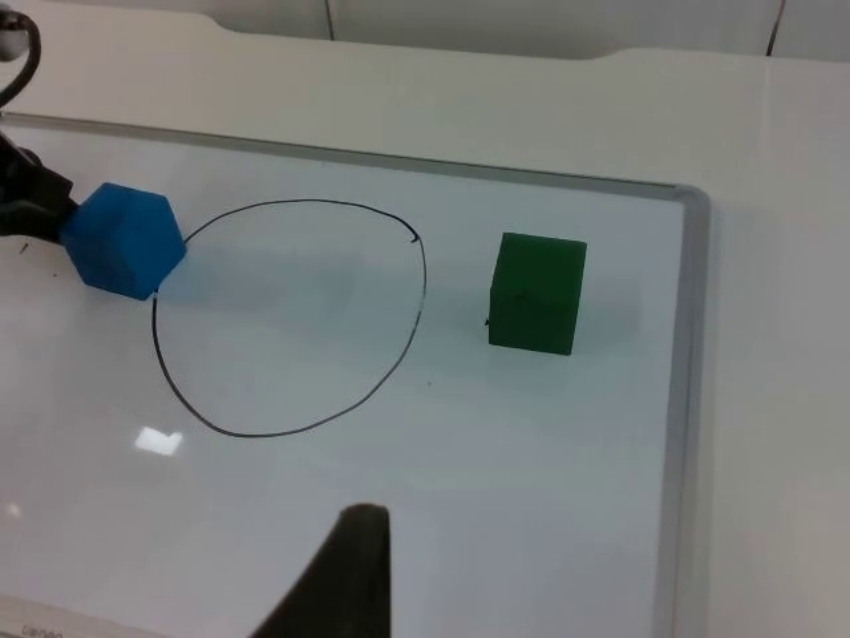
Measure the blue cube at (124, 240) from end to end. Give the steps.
Physical size ≈ 7.6 cm
Opposite edges: (84, 281), (166, 199)
Apparent size = sqrt((166 - 84)^2 + (281 - 199)^2) = 116 px
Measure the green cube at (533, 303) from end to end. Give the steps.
Physical size ≈ 6.5 cm
Opposite edges: (527, 348), (543, 238)
Apparent size = sqrt((543 - 527)^2 + (348 - 238)^2) = 111 px
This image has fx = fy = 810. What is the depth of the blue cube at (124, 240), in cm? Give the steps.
Distance = focal length * physical size / apparent size = 810 * 7.6 / 116 = 53.1 cm
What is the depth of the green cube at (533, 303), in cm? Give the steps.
Distance = focal length * physical size / apparent size = 810 * 6.5 / 111 = 47.4 cm
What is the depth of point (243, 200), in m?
0.591
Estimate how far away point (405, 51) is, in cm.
71.8
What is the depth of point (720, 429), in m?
0.439
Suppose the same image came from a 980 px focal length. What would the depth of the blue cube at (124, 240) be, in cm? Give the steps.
Distance = focal length * physical size / apparent size = 980 * 7.6 / 116 = 64.2 cm
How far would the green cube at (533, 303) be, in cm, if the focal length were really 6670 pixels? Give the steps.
Distance = focal length * physical size / apparent size = 6670 * 6.5 / 111 = 390.6 cm
